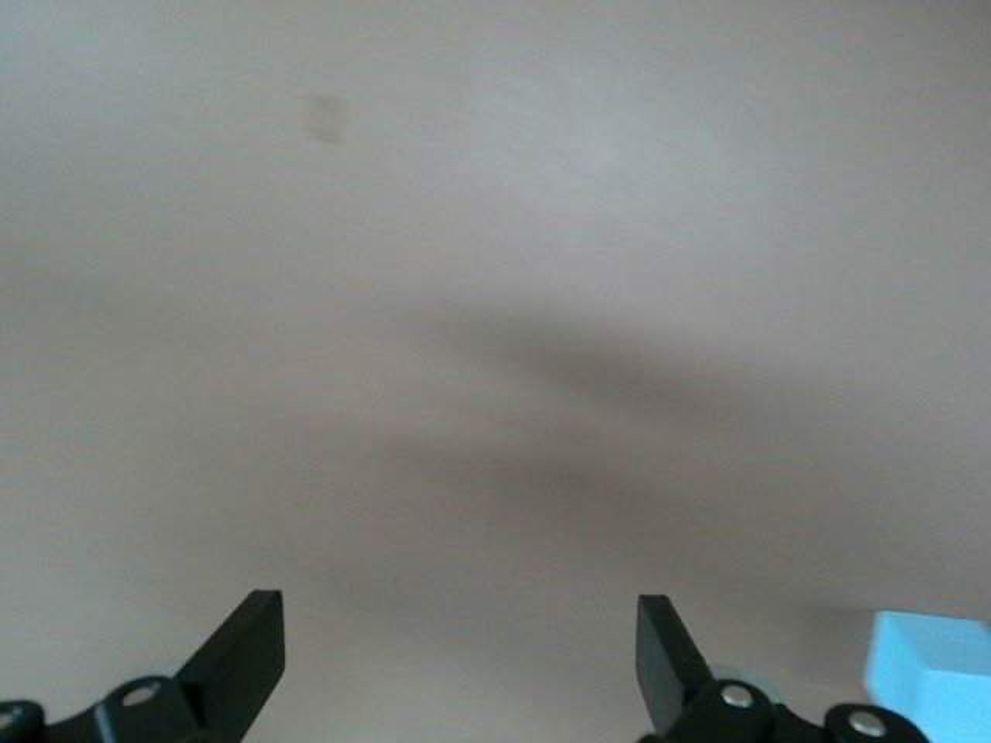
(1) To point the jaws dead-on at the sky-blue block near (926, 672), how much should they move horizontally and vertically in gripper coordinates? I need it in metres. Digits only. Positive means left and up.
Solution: (-0.266, -0.131)
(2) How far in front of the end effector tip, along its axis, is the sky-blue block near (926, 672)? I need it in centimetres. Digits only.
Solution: 18.3
